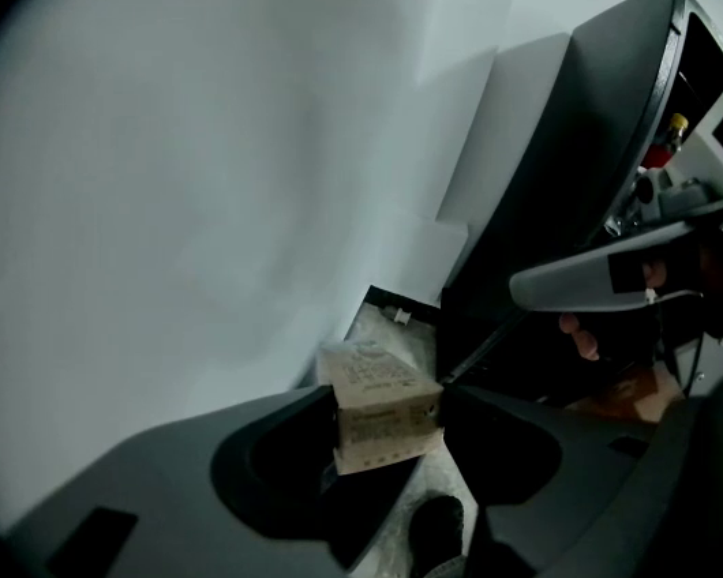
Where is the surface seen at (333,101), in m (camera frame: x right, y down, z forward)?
(-0.029, -0.168, 0.147)

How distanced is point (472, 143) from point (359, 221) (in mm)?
400

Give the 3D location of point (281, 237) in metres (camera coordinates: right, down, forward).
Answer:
(-0.069, -0.044, 0.171)

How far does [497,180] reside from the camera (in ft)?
1.52

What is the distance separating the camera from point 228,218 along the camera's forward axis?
111 millimetres

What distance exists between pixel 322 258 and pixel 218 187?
0.18 metres

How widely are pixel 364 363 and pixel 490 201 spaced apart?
0.62 meters

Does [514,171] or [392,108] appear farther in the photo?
[514,171]

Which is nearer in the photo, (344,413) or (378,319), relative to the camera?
(344,413)

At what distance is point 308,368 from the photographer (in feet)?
1.20

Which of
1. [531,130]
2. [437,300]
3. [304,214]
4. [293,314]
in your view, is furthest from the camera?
[437,300]

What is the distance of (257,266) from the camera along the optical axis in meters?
0.15

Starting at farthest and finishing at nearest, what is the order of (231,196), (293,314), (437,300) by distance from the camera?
1. (437,300)
2. (293,314)
3. (231,196)

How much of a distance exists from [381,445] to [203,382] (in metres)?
0.13

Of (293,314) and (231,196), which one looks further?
(293,314)

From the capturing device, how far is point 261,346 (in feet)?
0.63

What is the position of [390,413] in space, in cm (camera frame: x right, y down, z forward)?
(1.1, 5.1, 7.6)

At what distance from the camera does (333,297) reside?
37.4 centimetres

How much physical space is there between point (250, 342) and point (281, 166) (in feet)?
0.48

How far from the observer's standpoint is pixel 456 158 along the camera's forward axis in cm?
41.5

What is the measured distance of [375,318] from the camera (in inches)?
29.77

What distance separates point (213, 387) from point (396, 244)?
0.57m

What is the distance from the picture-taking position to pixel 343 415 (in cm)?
7.1
